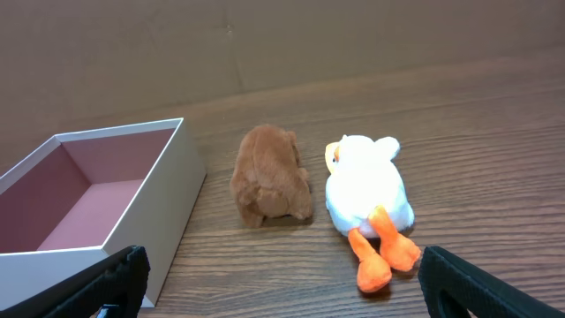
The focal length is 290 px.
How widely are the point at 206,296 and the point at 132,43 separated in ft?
1.693

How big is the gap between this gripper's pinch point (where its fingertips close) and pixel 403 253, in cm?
17.8

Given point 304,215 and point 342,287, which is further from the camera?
point 304,215

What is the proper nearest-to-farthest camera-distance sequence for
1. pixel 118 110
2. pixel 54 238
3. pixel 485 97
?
pixel 54 238 < pixel 485 97 < pixel 118 110

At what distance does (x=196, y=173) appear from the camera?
1.201 ft

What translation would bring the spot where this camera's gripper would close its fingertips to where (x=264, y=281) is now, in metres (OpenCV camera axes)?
(-0.014, 0.079, 0.169)

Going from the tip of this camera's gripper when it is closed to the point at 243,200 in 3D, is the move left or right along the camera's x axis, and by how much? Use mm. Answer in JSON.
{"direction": "left", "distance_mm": 37}

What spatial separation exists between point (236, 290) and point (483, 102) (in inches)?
17.59

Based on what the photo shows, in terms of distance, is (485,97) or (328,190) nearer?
(328,190)

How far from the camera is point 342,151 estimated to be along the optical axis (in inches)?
11.46

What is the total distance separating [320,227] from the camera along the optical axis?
30.1 cm

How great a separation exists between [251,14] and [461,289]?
556mm

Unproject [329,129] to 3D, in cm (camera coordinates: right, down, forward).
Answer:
(7.8, -4.4, 44.8)

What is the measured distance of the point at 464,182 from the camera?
1.035 ft

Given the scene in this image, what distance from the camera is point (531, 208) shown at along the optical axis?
0.275 meters

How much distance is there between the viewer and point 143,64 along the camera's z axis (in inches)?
23.18

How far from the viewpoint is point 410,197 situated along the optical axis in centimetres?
31.2

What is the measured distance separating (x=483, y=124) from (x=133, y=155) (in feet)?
1.595

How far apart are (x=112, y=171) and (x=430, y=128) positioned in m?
0.460

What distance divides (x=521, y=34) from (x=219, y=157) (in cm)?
61.6

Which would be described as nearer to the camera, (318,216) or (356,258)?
(356,258)

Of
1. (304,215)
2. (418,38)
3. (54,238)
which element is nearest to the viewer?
(304,215)

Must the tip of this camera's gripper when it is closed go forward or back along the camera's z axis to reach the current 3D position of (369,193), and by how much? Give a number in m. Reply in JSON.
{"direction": "forward", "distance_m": 0.151}

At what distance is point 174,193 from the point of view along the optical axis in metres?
0.298

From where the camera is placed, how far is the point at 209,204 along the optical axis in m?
0.359

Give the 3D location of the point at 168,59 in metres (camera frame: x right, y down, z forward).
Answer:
(-0.229, -0.201, 0.583)

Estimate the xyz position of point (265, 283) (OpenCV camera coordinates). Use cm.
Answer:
(-1.3, 11.5, 26.2)
